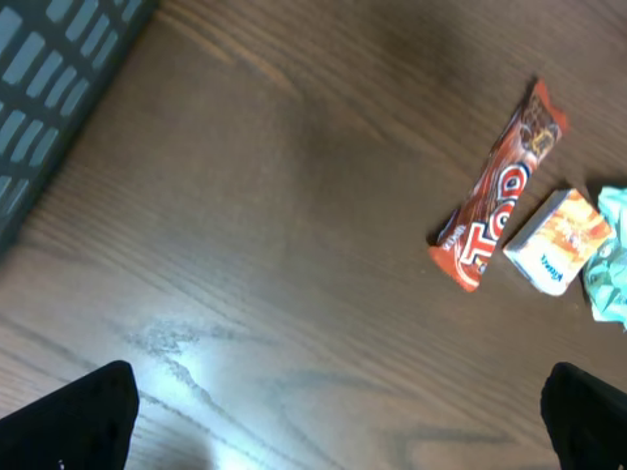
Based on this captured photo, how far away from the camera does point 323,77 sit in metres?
0.337

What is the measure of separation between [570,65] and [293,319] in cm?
32.3

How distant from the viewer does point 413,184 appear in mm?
342

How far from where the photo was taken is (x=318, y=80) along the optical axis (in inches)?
13.25

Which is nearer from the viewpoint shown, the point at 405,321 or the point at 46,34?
the point at 46,34

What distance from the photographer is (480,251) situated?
1.047 ft

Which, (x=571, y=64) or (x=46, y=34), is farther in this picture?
(x=571, y=64)

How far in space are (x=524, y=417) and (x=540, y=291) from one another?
108 mm

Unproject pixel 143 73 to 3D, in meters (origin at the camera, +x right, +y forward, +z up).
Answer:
(-0.127, 0.325, 0.121)

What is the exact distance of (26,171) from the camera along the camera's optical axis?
0.272 meters

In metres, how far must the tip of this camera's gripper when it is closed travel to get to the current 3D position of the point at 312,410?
0.260

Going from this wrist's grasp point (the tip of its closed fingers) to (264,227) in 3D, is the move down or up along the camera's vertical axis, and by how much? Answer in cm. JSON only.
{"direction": "up", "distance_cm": 3.9}

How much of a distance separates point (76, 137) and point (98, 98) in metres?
0.033

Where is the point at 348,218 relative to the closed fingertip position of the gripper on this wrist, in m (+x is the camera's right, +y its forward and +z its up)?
(0.023, 0.242, 0.047)

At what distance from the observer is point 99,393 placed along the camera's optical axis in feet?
0.276

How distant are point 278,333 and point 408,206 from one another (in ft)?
0.472

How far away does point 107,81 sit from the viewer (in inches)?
12.68

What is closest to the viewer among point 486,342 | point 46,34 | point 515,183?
point 46,34

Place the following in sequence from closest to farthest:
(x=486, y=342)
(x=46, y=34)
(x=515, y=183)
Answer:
(x=46, y=34), (x=515, y=183), (x=486, y=342)

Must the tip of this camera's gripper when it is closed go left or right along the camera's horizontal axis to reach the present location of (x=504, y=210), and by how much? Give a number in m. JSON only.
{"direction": "right", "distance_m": 0.141}

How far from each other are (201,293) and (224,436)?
0.365ft

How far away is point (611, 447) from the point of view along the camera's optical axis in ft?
0.231

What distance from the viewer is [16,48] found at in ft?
0.639

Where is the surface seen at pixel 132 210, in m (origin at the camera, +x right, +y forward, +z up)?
(-0.134, 0.323, 0.018)

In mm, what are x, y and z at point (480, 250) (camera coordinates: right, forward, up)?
(128, 319, -12)

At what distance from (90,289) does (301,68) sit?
23.0 centimetres

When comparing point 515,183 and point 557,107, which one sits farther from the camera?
point 557,107
